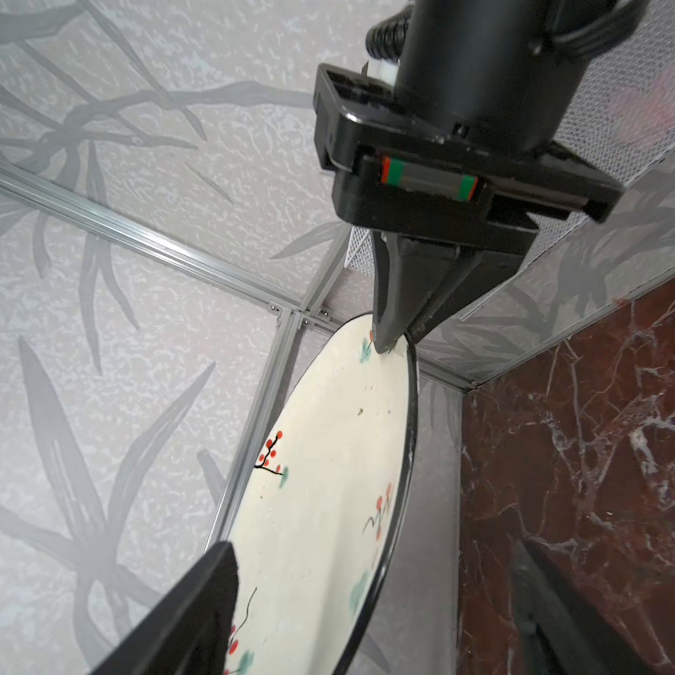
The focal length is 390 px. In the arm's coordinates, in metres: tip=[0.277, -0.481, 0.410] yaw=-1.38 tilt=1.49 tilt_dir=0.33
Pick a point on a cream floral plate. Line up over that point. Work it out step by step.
Cream floral plate: at (317, 520)
Spot straight below the gripper: right of the image
Gap right in the image ≈ -0.075 m
Gap up in the image ≈ 0.052 m
Image right, in the arm's axes = (cos(yaw), sin(yaw)) = (cos(-1.38), sin(-1.38)) = (0.190, -0.982)
Image up, in the arm's axes = (-sin(yaw), cos(yaw)) = (0.982, 0.190)
Move = gap right · image right + gap up · image up = -0.075 · (0.190, -0.982) + 0.052 · (0.982, 0.190) = (0.037, 0.084) m
New position = tip + move = (0.277, -0.481) + (0.037, 0.084) = (0.314, -0.397) m
Length of the move = √(0.037² + 0.084²) = 0.092 m
Already lined up (within 0.02 m)? 0.092 ≥ 0.02, so no
